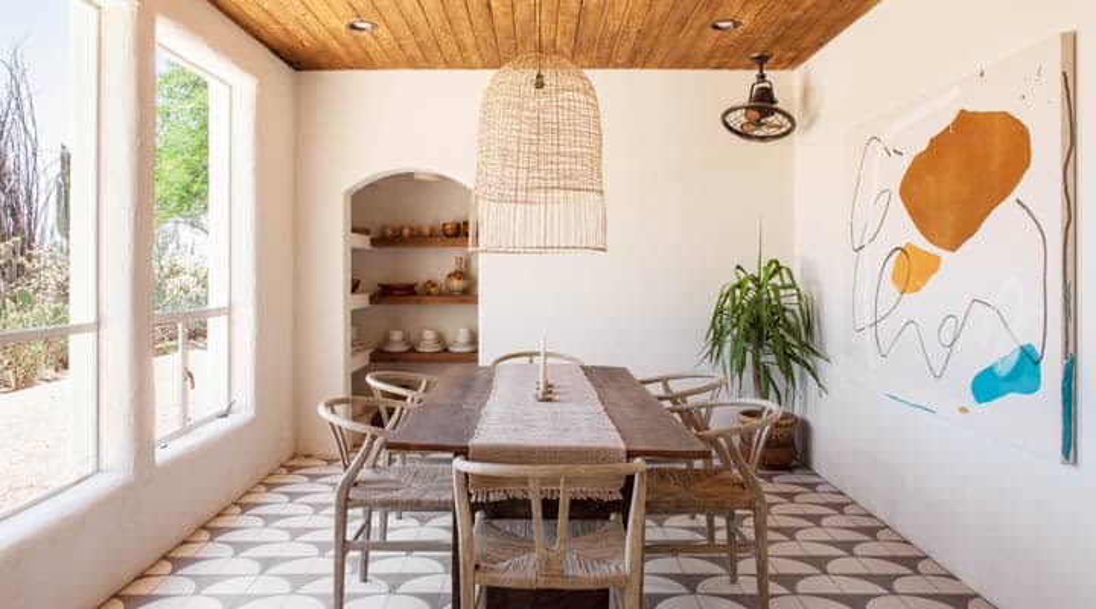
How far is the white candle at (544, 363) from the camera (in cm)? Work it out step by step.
Edge pixels: (544, 335), (543, 399)
True span: about 27.2 cm
Span in the image = sqrt((544 - 543)^2 + (399 - 335)^2) = 64 px
Focal length: about 740 px
Distance = focal length * true span / span in the image = 740 * 27.2 / 64 = 314.5 cm
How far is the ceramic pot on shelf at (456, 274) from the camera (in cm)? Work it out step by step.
Edge pixels: (456, 255), (456, 294)
True span: about 30.8 cm
Span in the image = 294 - 255 = 39 px
Distance = focal length * true span / span in the image = 740 * 30.8 / 39 = 584.4 cm
